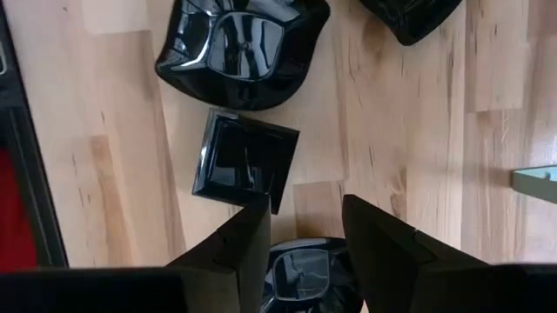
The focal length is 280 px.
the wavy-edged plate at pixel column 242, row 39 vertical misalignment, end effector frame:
2.5 in up
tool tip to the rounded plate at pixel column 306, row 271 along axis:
2.8 in
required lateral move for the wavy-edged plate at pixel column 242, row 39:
left
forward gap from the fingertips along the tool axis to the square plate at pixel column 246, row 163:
3.6 in
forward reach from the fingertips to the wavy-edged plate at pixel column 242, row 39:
3.4 in
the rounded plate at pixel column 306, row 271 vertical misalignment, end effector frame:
3.9 in down
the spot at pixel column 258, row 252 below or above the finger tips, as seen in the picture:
below
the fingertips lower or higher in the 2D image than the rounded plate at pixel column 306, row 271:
higher
